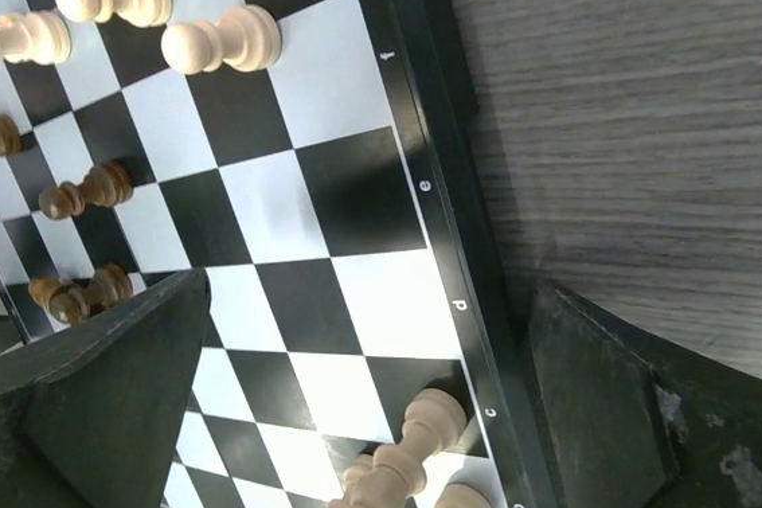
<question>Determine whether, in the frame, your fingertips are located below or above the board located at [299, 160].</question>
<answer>below</answer>
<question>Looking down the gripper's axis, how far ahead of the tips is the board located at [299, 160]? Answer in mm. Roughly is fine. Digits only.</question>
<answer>29</answer>
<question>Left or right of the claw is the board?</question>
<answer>left</answer>
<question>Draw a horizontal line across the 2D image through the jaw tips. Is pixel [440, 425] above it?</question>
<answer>no</answer>
